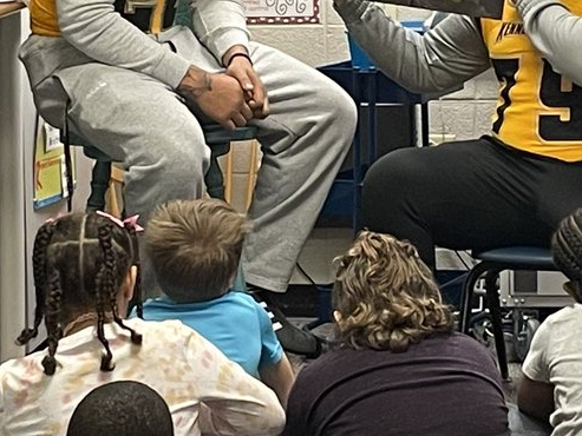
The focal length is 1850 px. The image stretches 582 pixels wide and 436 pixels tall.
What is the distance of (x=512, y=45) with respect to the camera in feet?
13.5

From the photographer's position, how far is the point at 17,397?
9.18 feet

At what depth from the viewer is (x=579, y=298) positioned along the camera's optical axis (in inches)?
122

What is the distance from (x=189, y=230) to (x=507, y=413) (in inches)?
25.2

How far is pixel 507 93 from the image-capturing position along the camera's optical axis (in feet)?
13.6

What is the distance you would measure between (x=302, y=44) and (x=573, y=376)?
7.37ft

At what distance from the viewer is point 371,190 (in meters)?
4.09

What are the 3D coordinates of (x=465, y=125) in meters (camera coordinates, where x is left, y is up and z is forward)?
(-0.48, 0.25, 5.05)

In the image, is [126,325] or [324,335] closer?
[126,325]

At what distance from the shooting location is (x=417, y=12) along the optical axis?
4999 mm

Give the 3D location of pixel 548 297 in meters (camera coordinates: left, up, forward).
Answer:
(-0.65, -0.20, 4.70)

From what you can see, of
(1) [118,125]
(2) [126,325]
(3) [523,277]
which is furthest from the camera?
(3) [523,277]

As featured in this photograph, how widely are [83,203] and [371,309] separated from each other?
6.85ft

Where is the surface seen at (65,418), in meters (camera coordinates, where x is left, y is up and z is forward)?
(0.33, -0.30, 2.79)

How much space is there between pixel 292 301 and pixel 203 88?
52.6 inches

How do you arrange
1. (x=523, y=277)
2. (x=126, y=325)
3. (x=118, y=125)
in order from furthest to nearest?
1. (x=523, y=277)
2. (x=118, y=125)
3. (x=126, y=325)

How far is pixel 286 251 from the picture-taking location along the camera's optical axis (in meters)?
4.20

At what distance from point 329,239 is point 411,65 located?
3.38 ft

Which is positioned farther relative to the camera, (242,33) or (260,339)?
(242,33)

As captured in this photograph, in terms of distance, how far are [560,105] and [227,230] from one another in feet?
3.66

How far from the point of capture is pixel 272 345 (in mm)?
3337

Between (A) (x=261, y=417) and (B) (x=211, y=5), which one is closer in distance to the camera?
(A) (x=261, y=417)

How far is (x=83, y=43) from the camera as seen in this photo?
3931 millimetres
